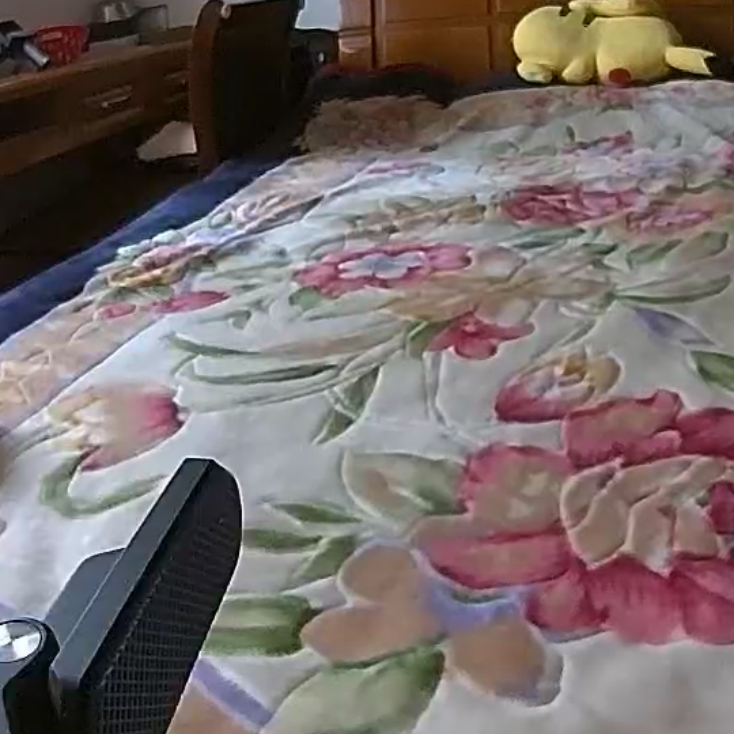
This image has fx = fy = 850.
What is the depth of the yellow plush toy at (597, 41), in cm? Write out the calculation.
Actual span ≈ 37.3 cm
Endpoints: (514, 46), (680, 38)
Span in the image = √((680 − 514)² + (46 − 38)²) = 166 px
Distance = focal length × actual span ÷ span in the image = 850 × 37.3 ÷ 166 = 191.0 cm
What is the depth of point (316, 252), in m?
1.09
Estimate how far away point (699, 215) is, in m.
1.11
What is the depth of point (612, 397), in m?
0.67
